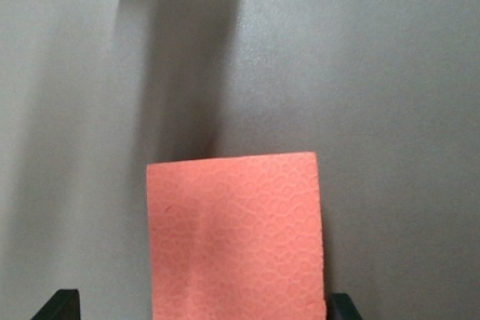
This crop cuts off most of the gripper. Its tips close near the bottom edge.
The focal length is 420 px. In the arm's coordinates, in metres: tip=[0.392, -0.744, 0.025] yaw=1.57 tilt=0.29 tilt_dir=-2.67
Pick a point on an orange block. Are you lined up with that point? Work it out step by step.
Orange block: pixel (236, 247)
Spot straight below the gripper: (204, 314)
Offset right in the picture ≈ 0.017 m
Offset up in the picture ≈ 0.027 m
Picture right, in the arm's axes = (cos(yaw), sin(yaw)) = (cos(1.57), sin(1.57)) = (0.001, 1.000)
Picture up, in the arm's axes = (-sin(yaw), cos(yaw)) = (-1.000, 0.001)
Move = offset right · picture right + offset up · picture up = 0.017 · (0.001, 1.000) + 0.027 · (-1.000, 0.001) = (-0.027, 0.017) m
New position = tip + move = (0.392, -0.744) + (-0.027, 0.017) = (0.365, -0.727) m
Length of the move = √((-0.027)² + 0.017²) = 0.032 m
Lined up (within 0.02 m)? 0.032 ≥ 0.02, so no
